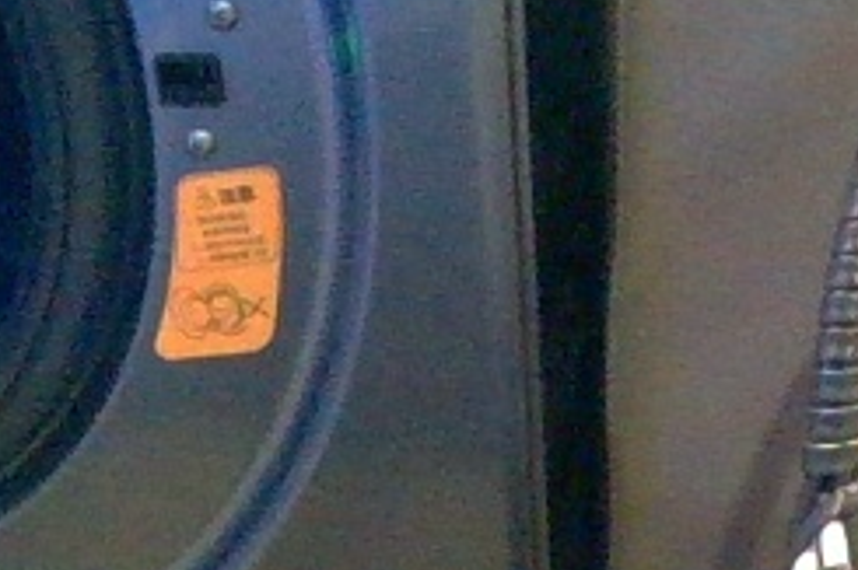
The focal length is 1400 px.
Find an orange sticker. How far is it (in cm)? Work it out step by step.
Location: (225, 291)
Edges: (173, 260), (277, 268)
Span in the image = √((277 - 173)² + (268 - 260)²) = 104 px
Physical span ≈ 3.2 cm
Depth = focal length × physical span / span in the image = 1400 × 3.2 / 104 = 43.1 cm
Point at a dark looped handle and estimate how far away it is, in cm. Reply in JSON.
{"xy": [838, 445], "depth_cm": 26.2}
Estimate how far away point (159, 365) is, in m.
0.44
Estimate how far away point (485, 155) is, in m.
0.39
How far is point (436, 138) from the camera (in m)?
0.38
